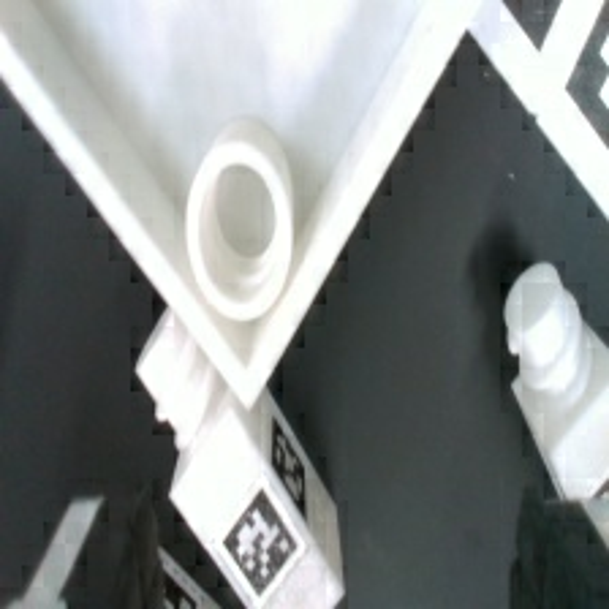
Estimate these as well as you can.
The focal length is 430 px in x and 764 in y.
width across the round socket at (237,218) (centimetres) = 3.3
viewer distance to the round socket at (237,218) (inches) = 6.4
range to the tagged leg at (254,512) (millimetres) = 164
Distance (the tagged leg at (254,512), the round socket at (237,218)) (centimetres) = 6.3
